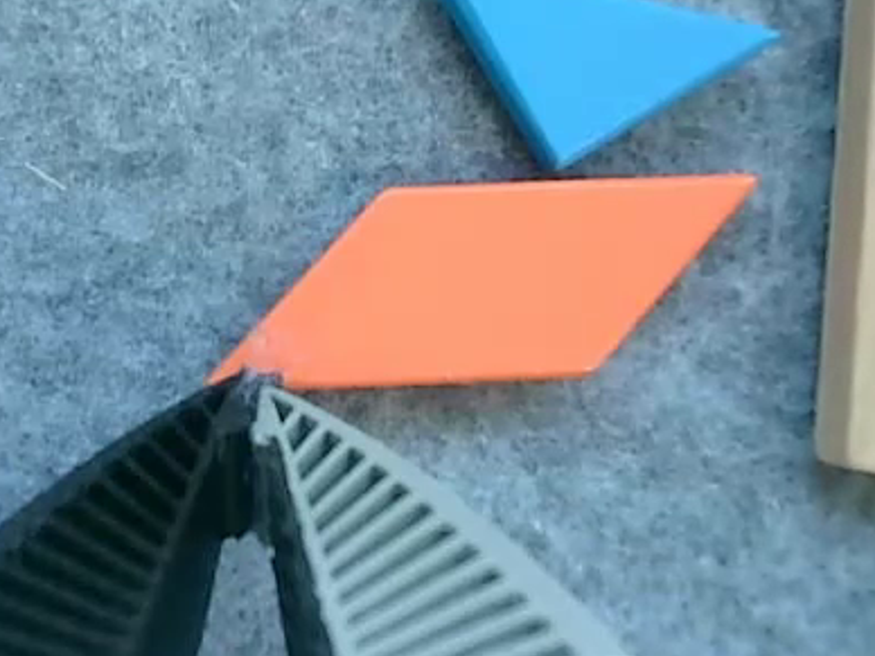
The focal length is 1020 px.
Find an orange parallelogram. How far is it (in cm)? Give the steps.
Position in the image: (456, 285)
Edge pixels: (478, 186), (486, 380)
Size in pixels = sqrt((486 - 478)^2 + (380 - 186)^2) = 194 px
True size: about 2.4 cm
Distance from the camera = focal length * true size / size in pixels = 1020 * 2.4 / 194 = 12.6 cm
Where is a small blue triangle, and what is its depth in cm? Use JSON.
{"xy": [580, 59], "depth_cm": 13.0}
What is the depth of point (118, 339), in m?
0.136
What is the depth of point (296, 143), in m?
0.138
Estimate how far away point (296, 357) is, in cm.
12.6
